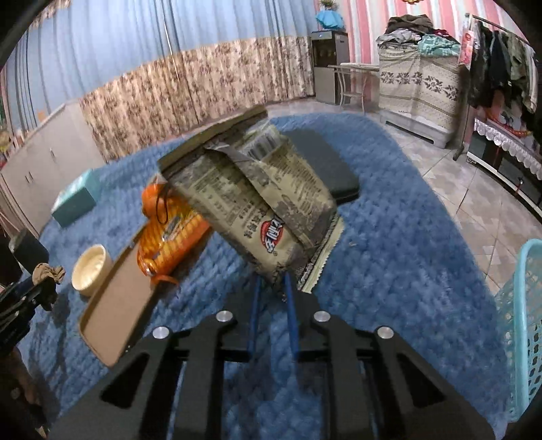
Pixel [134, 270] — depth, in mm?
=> 164 mm, roughly.
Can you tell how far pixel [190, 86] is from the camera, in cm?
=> Its depth is about 178.2 cm.
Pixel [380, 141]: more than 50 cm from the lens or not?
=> no
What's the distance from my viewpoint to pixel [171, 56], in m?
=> 1.434 m, roughly.
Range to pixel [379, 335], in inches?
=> Approximately 2.5 in.
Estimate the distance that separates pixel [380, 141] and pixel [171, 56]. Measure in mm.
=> They're about 2295 mm apart.
